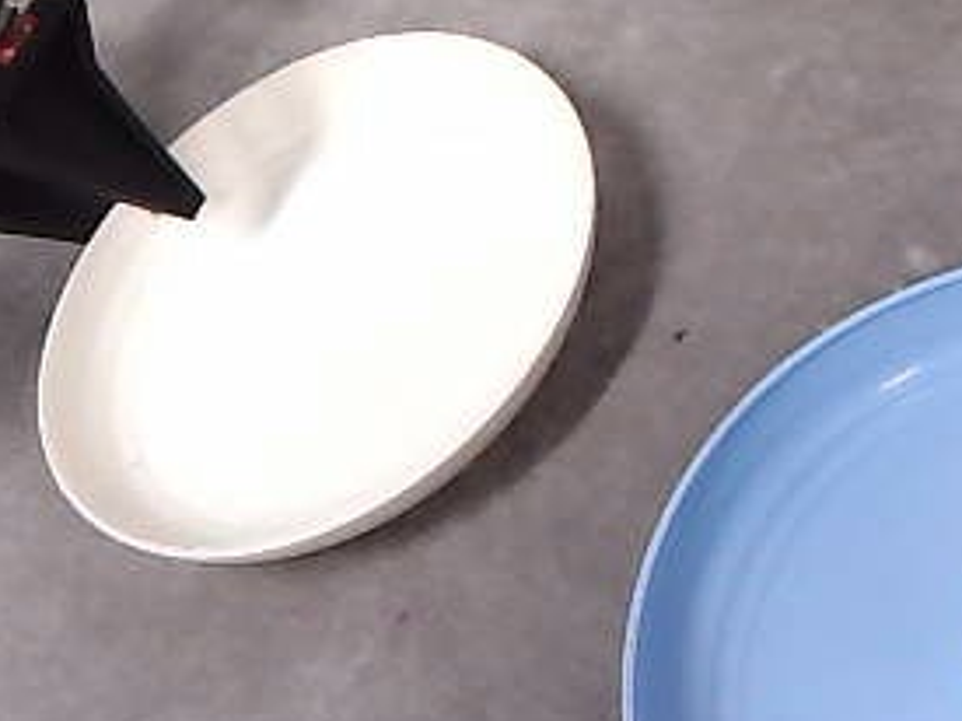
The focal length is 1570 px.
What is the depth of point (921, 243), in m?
0.42
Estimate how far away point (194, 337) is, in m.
0.53
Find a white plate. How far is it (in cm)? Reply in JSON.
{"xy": [271, 369], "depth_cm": 50.2}
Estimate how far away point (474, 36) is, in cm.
56.3
